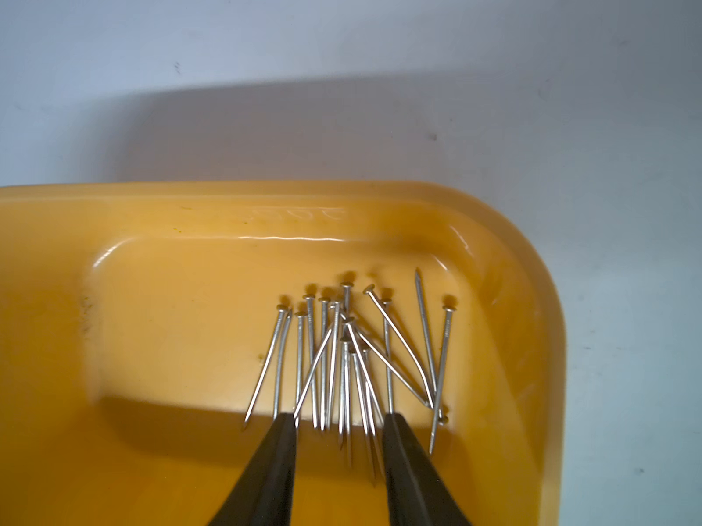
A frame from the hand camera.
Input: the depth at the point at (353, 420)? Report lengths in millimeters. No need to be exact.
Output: 164
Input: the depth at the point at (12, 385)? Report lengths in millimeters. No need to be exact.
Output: 136
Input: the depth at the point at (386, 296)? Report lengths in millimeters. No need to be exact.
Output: 157
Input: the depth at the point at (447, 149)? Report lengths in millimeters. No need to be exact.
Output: 153
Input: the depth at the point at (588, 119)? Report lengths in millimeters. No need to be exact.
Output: 147
